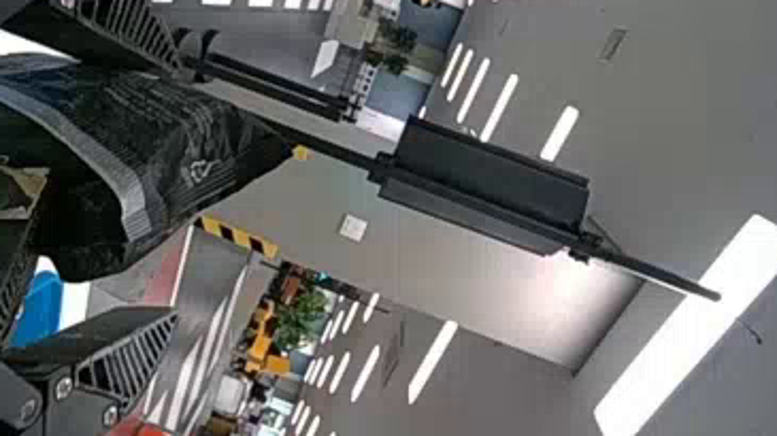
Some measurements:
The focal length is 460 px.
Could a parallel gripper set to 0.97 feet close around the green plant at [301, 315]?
No
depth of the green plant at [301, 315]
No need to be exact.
27 feet
